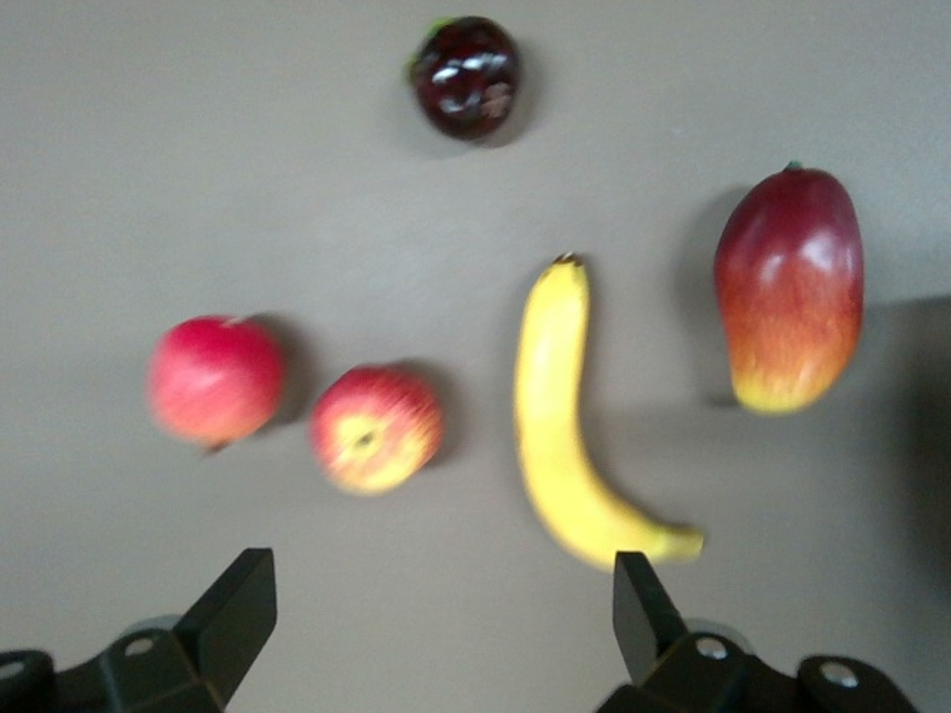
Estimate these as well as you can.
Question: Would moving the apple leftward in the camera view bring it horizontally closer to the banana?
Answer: no

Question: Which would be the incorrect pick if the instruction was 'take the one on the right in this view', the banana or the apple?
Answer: the apple

